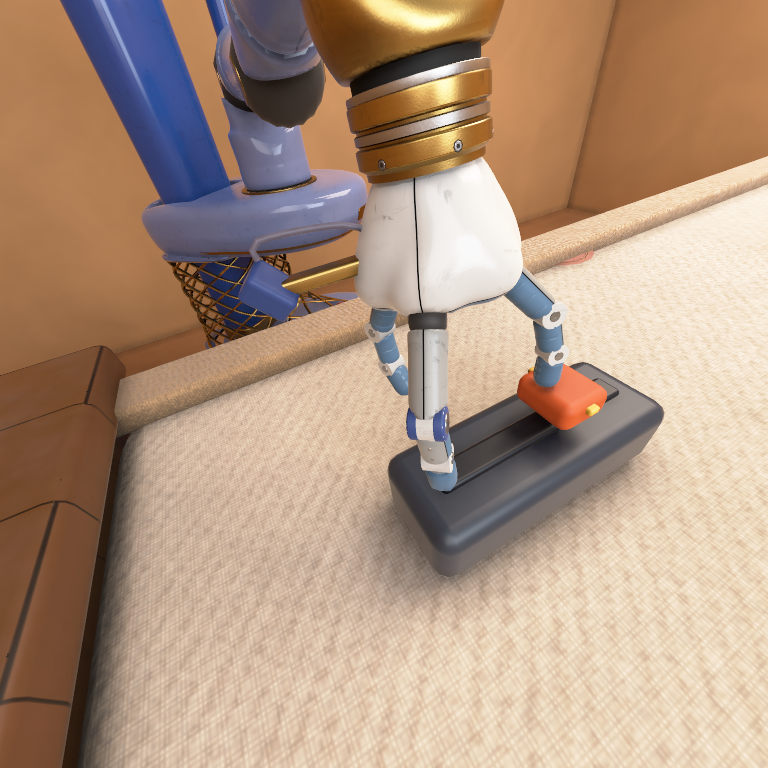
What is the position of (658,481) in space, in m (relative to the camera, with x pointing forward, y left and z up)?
(0.300, -0.253, -0.090)

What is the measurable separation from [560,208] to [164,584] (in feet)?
9.112

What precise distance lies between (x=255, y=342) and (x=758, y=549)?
58.0 cm

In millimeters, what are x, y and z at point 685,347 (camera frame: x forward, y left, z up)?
(428, -396, 48)

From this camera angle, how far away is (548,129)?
6.106ft

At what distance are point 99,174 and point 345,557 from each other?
1.569 metres

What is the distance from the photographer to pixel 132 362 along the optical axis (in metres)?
1.406

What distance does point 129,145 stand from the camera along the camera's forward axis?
3.736ft

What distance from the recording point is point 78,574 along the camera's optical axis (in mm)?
260

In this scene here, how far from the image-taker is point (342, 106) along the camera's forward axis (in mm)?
1358

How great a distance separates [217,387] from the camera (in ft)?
1.497

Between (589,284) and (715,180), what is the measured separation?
2.109 feet

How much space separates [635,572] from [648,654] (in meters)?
0.052

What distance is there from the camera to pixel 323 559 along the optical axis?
0.282 metres

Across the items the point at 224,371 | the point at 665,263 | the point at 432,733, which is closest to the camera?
the point at 432,733

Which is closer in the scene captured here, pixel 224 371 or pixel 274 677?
pixel 274 677

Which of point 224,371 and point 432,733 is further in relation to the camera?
point 224,371

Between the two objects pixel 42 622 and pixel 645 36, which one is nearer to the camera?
pixel 42 622

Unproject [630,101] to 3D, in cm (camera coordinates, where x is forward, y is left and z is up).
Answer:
(173.6, -131.4, 150.6)

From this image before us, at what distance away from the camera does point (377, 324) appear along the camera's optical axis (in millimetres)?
237

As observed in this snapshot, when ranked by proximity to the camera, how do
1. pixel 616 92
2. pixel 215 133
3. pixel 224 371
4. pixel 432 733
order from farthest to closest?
pixel 616 92
pixel 215 133
pixel 224 371
pixel 432 733

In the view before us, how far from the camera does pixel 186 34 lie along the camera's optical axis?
3.478ft

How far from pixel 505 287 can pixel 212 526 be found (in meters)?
0.333
